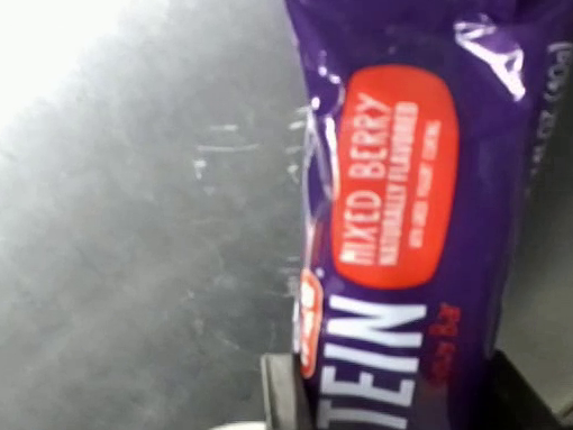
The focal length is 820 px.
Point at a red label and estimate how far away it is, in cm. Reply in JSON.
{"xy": [394, 177], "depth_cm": 12.6}
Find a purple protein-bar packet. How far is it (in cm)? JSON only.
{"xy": [435, 3], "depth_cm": 11.4}
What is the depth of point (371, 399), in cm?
14.5
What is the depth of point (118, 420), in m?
0.214
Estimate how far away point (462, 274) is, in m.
0.132
